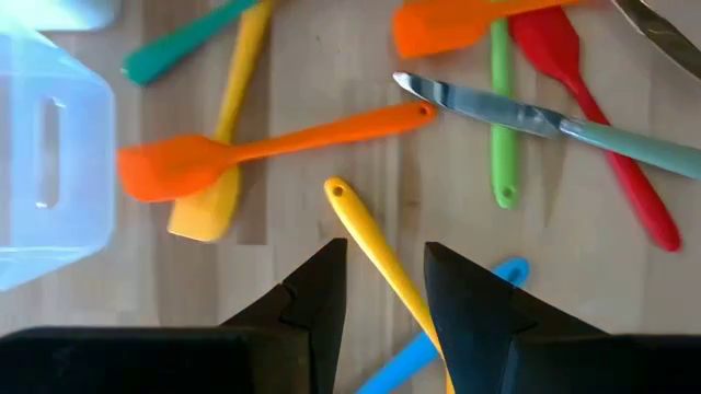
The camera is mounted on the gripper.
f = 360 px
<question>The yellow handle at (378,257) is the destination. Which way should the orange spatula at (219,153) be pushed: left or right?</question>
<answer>right</answer>
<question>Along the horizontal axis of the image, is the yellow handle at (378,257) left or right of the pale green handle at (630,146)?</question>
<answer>left</answer>
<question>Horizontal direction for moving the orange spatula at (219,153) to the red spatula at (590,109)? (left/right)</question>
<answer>right</answer>
